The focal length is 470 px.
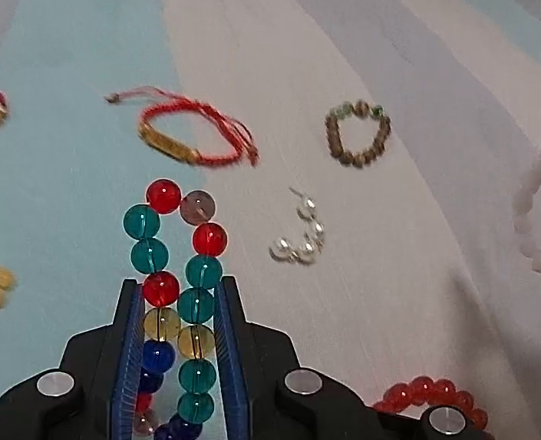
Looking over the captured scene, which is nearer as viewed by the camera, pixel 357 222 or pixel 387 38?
pixel 357 222

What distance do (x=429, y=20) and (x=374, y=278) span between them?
1.262 ft

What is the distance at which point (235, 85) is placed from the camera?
0.34m

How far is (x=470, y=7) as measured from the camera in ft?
1.89

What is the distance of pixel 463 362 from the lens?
9.35 inches

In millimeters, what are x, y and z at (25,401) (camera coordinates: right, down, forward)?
(-38, 31, 65)

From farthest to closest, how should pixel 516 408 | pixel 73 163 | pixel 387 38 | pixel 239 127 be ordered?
pixel 387 38 > pixel 239 127 > pixel 73 163 > pixel 516 408

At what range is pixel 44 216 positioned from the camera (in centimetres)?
23.7

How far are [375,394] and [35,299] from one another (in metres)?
0.17

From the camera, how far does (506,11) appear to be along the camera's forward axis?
1.985ft

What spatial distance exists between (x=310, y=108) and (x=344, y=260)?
5.11 inches

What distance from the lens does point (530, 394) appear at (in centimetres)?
23.3

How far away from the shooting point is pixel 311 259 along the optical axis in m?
0.26

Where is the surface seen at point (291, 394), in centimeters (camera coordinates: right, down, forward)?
(0.4, 2.9, 7.6)

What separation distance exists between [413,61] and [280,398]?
0.41m

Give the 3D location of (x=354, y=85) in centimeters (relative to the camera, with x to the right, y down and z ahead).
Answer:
(7.1, -10.7, 37.0)

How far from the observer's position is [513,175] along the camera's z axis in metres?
0.34

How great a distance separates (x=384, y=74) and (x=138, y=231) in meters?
0.33

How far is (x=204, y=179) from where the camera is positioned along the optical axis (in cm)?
27.4

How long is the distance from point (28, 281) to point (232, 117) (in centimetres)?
16.4

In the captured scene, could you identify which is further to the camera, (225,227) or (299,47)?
(299,47)

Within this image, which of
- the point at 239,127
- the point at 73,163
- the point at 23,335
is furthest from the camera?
the point at 239,127

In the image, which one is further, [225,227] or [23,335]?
[225,227]
